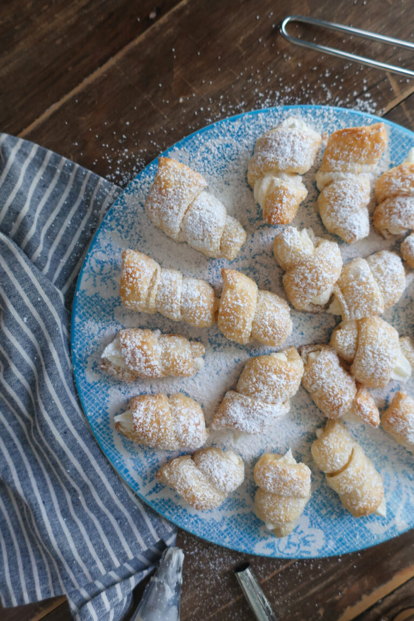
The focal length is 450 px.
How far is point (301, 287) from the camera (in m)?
0.30
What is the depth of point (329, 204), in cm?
29.7
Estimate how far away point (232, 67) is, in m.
0.31
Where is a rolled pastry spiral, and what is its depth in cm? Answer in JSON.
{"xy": [349, 179], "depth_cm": 29.3}
